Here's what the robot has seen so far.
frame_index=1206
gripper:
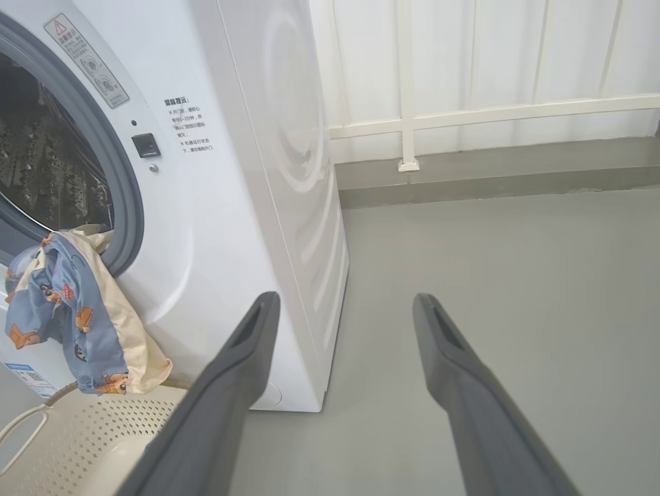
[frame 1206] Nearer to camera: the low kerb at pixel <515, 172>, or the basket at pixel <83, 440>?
the basket
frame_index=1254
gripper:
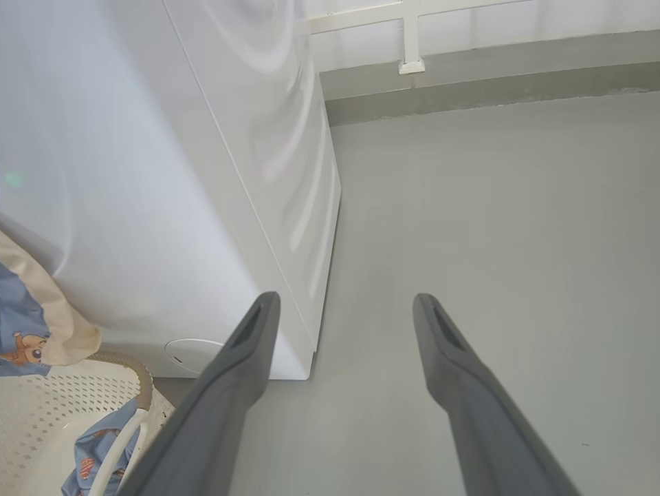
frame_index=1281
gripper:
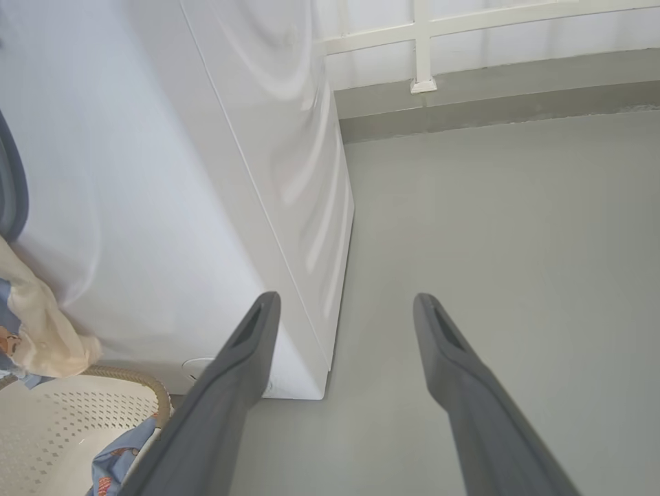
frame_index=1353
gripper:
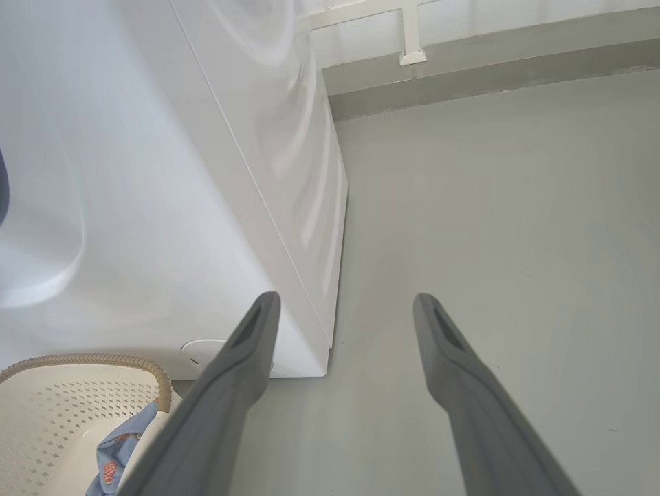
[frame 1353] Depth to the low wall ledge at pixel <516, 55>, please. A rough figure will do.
87 cm
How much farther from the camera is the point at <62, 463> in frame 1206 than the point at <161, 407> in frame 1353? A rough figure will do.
18 cm
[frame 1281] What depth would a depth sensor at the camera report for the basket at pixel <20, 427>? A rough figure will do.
42 cm
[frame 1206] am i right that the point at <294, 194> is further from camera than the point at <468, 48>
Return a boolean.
false
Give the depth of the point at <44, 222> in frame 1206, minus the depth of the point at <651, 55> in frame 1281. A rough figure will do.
-37 cm
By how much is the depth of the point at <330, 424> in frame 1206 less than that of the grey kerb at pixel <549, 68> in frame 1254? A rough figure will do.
31 cm
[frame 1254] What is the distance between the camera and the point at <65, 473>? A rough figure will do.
42 cm
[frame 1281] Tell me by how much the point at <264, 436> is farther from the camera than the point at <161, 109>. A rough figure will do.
24 cm
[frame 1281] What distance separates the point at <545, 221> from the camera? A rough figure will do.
61 cm
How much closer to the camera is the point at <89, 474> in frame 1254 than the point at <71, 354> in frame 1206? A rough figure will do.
15 cm
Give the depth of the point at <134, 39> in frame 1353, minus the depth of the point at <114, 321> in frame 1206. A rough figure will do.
-26 cm
